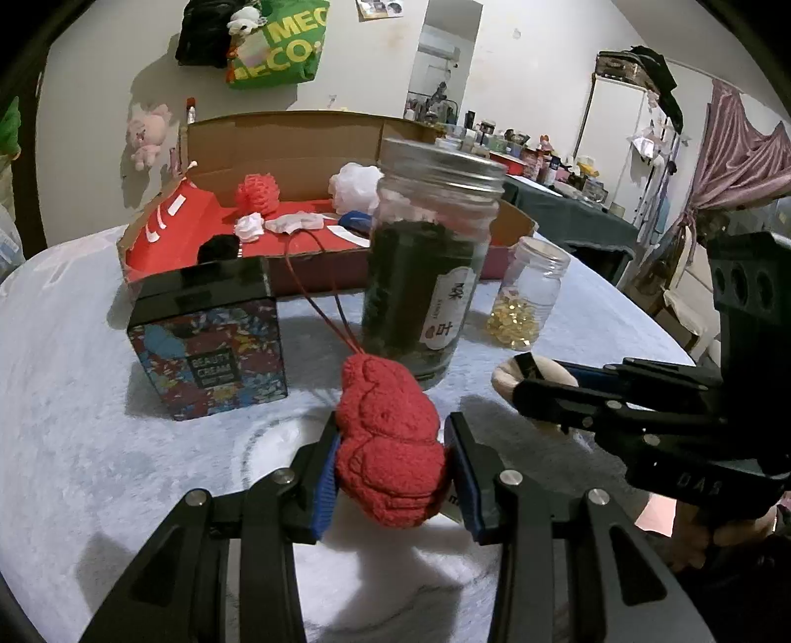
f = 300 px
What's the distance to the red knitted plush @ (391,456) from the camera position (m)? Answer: approximately 0.089 m
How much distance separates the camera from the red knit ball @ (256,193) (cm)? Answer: approximately 28.8 cm
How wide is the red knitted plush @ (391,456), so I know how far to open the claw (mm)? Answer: approximately 32 mm
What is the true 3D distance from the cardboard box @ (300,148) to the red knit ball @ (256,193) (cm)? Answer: approximately 11.6 cm
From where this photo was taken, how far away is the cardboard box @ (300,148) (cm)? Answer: approximately 34.3 cm
